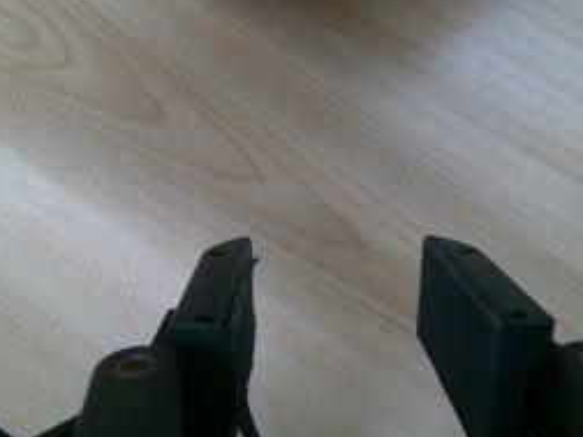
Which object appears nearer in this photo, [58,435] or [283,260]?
[58,435]

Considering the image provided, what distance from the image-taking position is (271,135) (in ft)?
0.554

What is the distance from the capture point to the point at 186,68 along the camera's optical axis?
0.171m

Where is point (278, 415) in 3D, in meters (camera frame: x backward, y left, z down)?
(-0.164, 0.004, 0.066)

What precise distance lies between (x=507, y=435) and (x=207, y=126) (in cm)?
13.0

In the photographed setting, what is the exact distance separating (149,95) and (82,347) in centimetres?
8.8

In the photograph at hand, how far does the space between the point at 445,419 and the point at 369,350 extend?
3.4 centimetres

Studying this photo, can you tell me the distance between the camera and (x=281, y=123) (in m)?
0.169

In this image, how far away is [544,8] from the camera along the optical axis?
16.8cm

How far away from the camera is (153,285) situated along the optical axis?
0.168m

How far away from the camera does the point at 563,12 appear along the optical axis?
0.549ft

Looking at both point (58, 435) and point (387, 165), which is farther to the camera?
point (387, 165)

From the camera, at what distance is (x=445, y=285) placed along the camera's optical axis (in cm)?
9.1

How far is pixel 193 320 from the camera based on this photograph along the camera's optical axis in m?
0.074

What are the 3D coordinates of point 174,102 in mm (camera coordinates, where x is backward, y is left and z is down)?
(-170, 39, -39)

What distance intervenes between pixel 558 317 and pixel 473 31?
99mm

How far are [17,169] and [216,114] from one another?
0.070m

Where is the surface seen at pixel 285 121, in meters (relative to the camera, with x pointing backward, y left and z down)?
(-0.169, 0.002, -0.032)

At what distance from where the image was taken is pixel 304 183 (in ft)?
0.550

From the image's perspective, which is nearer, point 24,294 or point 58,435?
point 58,435

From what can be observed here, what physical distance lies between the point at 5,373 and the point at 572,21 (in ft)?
0.733
